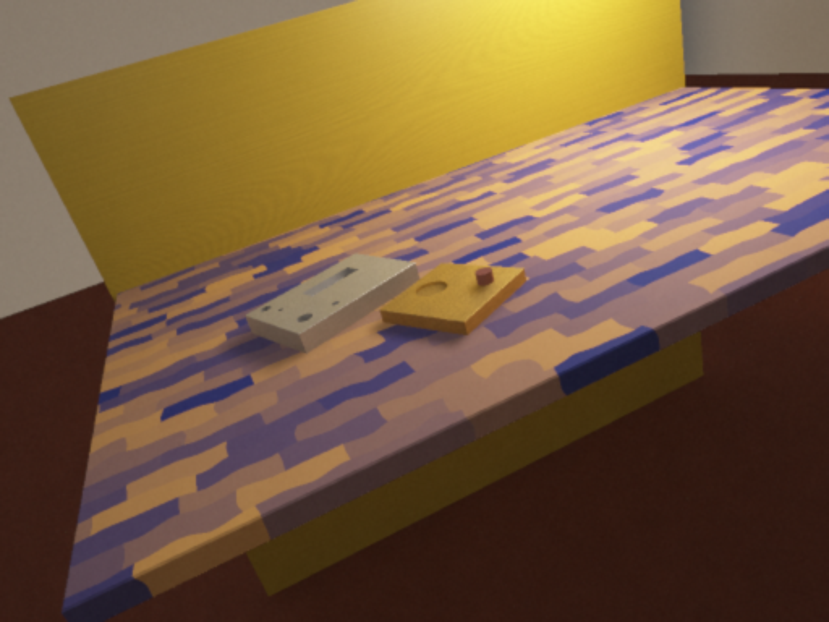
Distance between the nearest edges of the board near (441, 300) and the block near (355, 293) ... 2.8 centimetres
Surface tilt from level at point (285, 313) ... 0 deg
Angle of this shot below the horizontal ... 25 deg
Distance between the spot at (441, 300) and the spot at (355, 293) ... 13.2 centimetres
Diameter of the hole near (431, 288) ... 4.5 centimetres
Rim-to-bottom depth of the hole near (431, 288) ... 0.5 centimetres
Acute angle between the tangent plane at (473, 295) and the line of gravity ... 90 deg
